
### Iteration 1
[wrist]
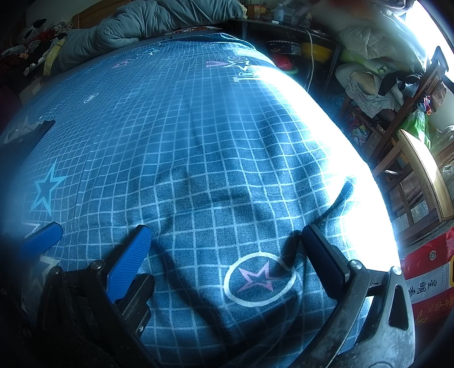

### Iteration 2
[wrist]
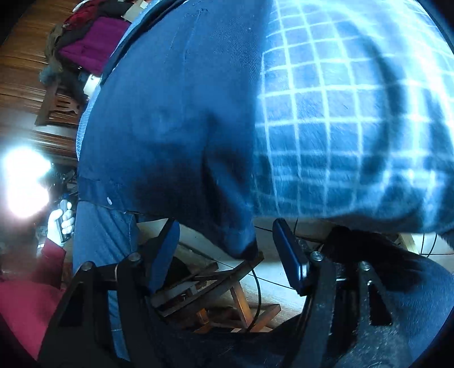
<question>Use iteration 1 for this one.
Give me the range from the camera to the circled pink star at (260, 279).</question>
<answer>~8.6 cm</answer>
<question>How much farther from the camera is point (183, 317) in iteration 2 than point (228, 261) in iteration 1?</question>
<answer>16.6 cm</answer>
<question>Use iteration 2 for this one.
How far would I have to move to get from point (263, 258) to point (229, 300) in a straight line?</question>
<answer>~28.7 cm</answer>
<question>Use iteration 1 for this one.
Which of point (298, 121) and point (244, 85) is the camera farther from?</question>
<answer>point (244, 85)</answer>
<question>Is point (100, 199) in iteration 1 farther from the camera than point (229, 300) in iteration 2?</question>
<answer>no</answer>
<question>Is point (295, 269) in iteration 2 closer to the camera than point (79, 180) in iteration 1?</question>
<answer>yes</answer>
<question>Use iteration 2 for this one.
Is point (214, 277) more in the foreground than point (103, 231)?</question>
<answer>no</answer>
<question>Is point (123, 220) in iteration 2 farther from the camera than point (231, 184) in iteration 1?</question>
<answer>yes</answer>
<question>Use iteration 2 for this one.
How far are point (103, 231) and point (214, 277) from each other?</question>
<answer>~36.5 cm</answer>
